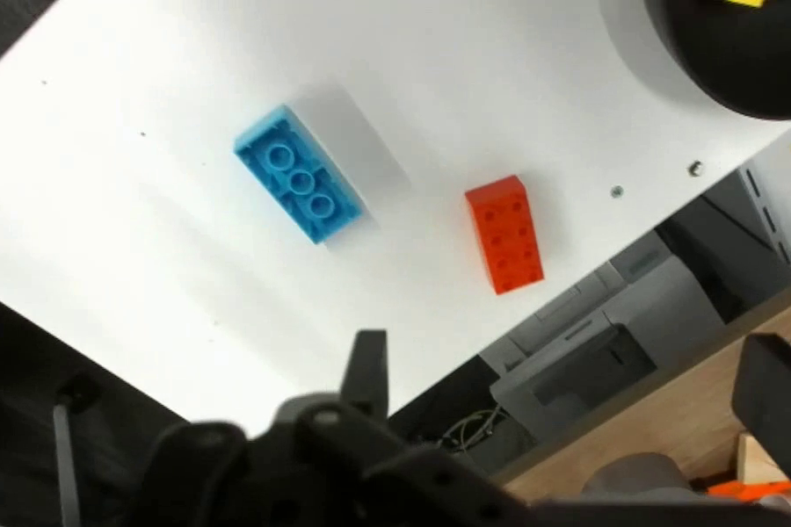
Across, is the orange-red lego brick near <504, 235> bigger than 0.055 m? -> No
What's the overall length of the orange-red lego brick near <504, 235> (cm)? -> 6 cm
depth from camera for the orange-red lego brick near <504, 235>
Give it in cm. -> 37 cm
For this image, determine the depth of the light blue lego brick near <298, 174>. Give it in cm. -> 33 cm
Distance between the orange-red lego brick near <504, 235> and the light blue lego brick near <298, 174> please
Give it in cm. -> 12 cm
